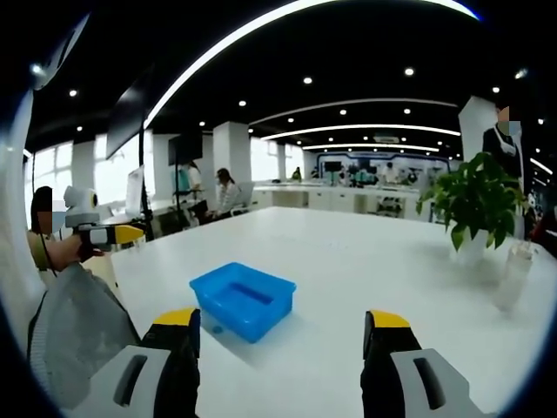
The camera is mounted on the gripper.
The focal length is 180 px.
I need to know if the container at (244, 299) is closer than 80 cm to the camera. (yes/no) yes
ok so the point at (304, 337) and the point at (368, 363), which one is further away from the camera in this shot the point at (304, 337)
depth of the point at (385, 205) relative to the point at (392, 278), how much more 345.6 cm
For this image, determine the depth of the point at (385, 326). 10.5 cm
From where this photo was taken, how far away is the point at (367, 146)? 474.9 cm
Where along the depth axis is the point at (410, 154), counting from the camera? 405.3 cm
